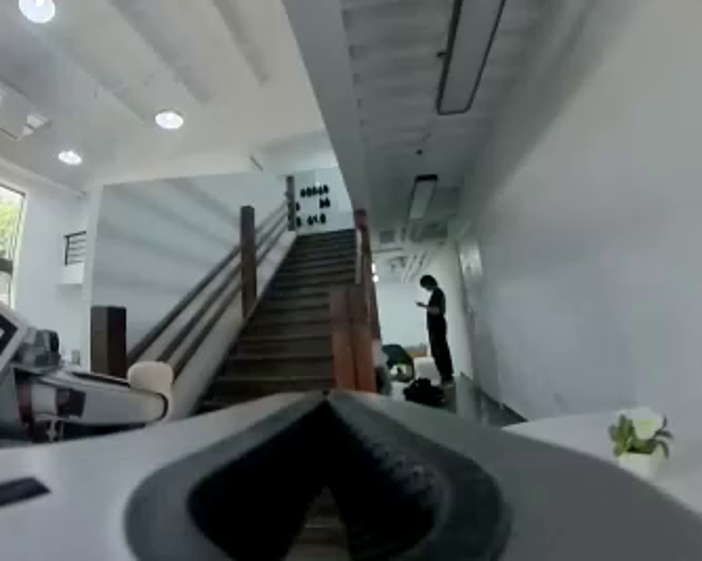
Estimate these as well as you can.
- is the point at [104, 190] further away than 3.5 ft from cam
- yes
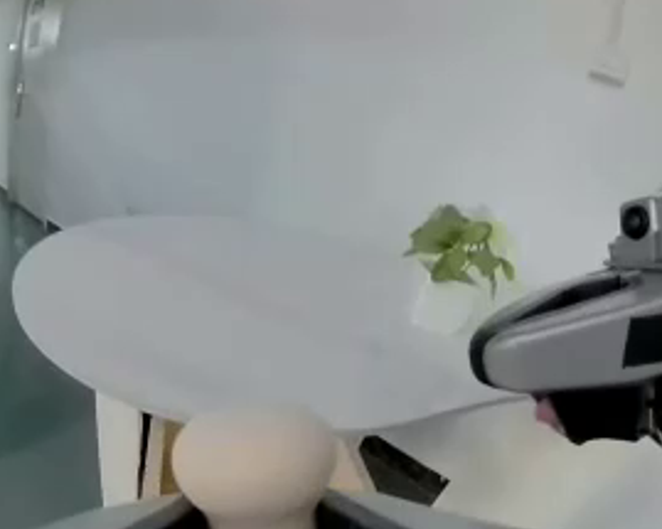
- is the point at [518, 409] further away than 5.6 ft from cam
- no
